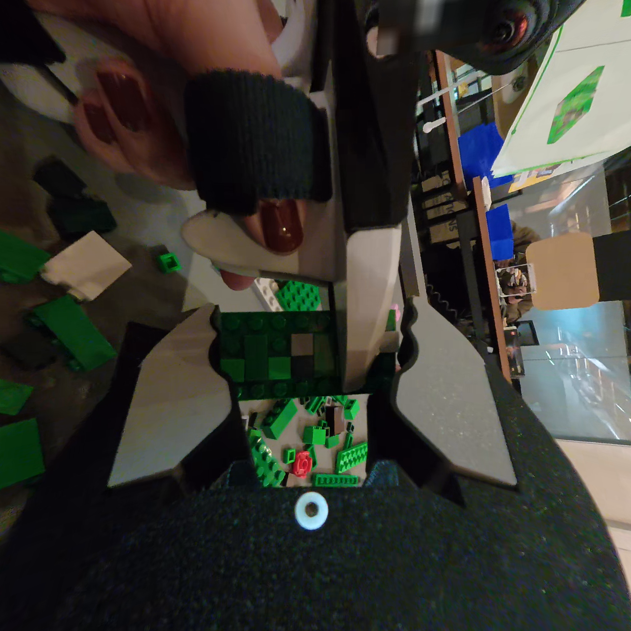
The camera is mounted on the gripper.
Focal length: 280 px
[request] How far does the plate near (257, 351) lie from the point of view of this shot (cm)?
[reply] 10.1 centimetres
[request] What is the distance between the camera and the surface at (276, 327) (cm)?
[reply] 10.2 centimetres
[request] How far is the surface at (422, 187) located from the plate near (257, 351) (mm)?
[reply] 3081 millimetres
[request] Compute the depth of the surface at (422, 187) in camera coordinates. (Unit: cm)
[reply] 270.2 centimetres
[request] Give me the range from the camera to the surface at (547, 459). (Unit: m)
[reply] 0.061 metres
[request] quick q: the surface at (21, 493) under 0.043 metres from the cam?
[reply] no
